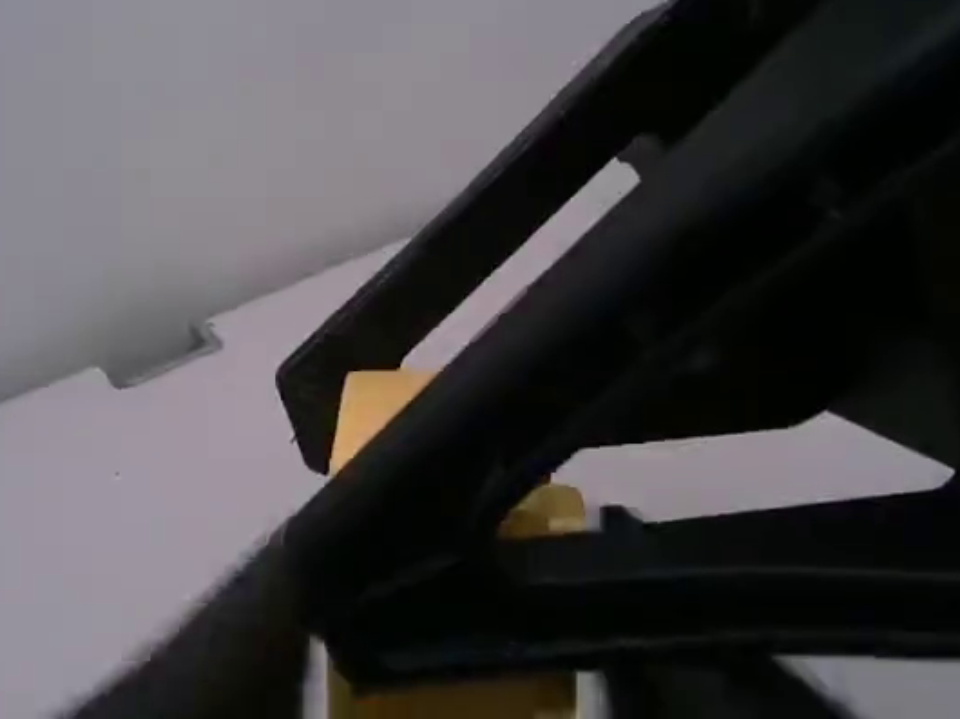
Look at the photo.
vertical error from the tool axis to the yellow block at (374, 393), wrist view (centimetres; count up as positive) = 2.6
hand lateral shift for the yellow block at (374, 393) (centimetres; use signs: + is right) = -1.0
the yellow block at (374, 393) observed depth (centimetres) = 8.2
